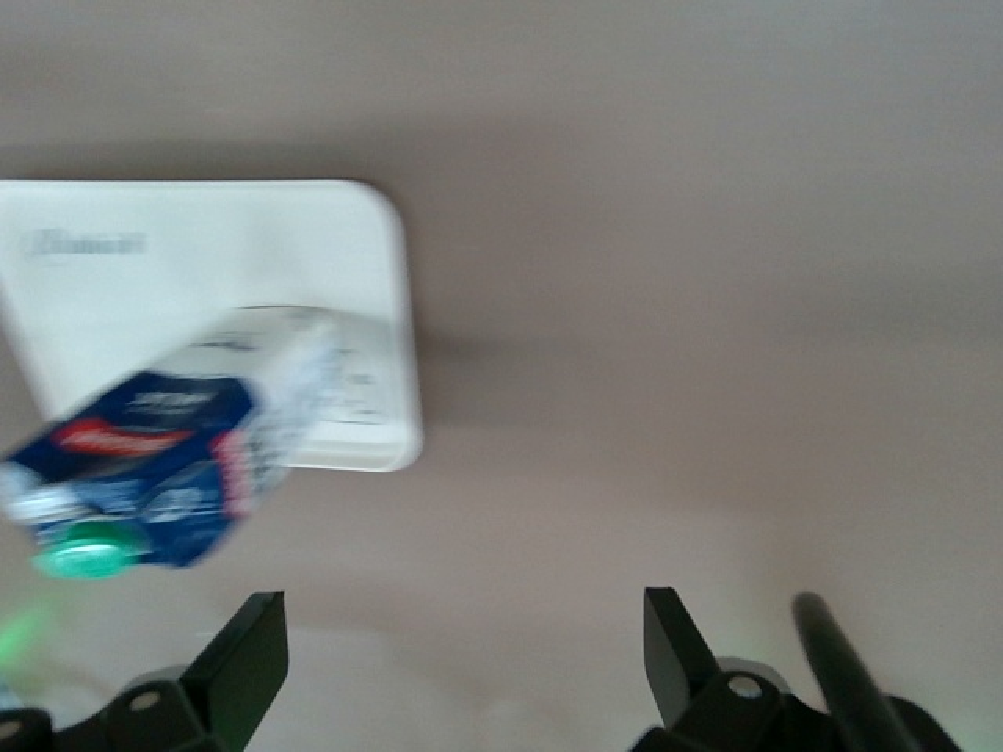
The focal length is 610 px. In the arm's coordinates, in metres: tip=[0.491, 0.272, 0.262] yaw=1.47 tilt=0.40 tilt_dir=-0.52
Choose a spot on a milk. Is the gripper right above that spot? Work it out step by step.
Milk: at (148, 456)
Where the gripper would land: (552, 283)
Error right in the image ≈ -0.158 m
Error up in the image ≈ -0.020 m
Image right, in the arm's axes = (cos(yaw), sin(yaw)) = (cos(1.47), sin(1.47)) = (0.101, 0.995)
Image up, in the arm's axes = (-sin(yaw), cos(yaw)) = (-0.995, 0.101)
Move = error right × image right + error up × image up = -0.158 × (0.101, 0.995) + (-0.020) × (-0.995, 0.101) = (0.004, -0.159) m
New position = tip + move = (0.491, 0.272) + (0.004, -0.159) = (0.495, 0.113) m
Length of the move = √(0.004² + (-0.159)²) = 0.159 m
Lined up (within 0.02 m)? 0.159 ≥ 0.02, so no
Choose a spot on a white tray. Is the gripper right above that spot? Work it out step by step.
White tray: at (206, 282)
Where the gripper would land: (552, 283)
Error right in the image ≈ -0.241 m
Error up in the image ≈ -0.005 m
Image right, in the arm's axes = (cos(yaw), sin(yaw)) = (cos(1.47), sin(1.47)) = (0.101, 0.995)
Image up, in the arm's axes = (-sin(yaw), cos(yaw)) = (-0.995, 0.101)
Move = error right × image right + error up × image up = -0.241 × (0.101, 0.995) + (-0.005) × (-0.995, 0.101) = (-0.019, -0.240) m
New position = tip + move = (0.491, 0.272) + (-0.019, -0.240) = (0.472, 0.032) m
Length of the move = √((-0.019)² + (-0.240)²) = 0.241 m
Lined up (within 0.02 m)? 0.241 ≥ 0.02, so no
